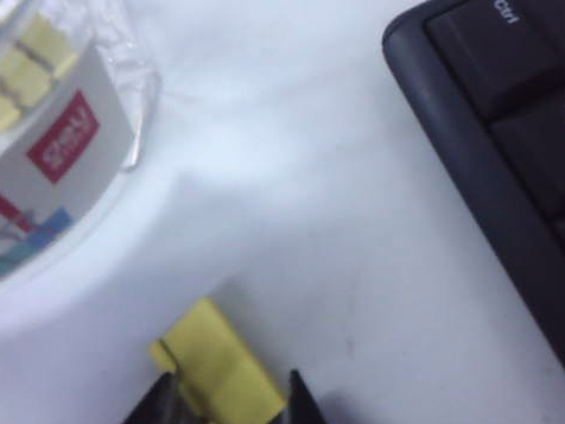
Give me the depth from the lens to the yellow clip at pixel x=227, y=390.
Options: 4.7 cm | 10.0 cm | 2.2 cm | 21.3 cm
10.0 cm
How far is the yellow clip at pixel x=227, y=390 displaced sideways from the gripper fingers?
0.2 cm left
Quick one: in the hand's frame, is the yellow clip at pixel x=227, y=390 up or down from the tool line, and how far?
0.6 cm down
